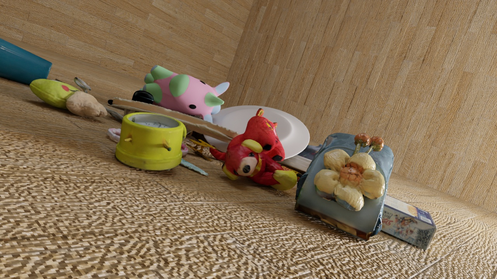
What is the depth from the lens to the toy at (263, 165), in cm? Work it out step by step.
Opposite edges: (224, 157), (296, 173)
Real size parallel to the image plane ≈ 11.7 cm
Size in pixels = √((296 - 224)² + (173 - 157)²) = 74 px
Focal length ≈ 360 px
Distance = focal length × real size / size in pixels = 360 × 11.7 / 74 = 56.9 cm
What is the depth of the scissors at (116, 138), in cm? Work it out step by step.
Opposite edges: (107, 135), (207, 173)
Real size parallel to the image plane ≈ 16.0 cm
Size in pixels = √((207 - 107)² + (173 - 135)²) = 107 px
Distance = focal length × real size / size in pixels = 360 × 16.0 / 107 = 53.8 cm
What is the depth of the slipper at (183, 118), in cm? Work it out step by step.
Opposite edges: (112, 98), (234, 137)
Real size parallel to the image plane ≈ 25.5 cm
Size in pixels = √((234 - 112)² + (137 - 98)²) = 128 px
Distance = focal length × real size / size in pixels = 360 × 25.5 / 128 = 71.7 cm
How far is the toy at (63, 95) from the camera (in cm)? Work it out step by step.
Opposite edges: (30, 83), (107, 113)
Real size parallel to the image plane ≈ 14.1 cm
Size in pixels = √((107 - 30)² + (113 - 83)²) = 83 px
Distance = focal length × real size / size in pixels = 360 × 14.1 / 83 = 61.2 cm
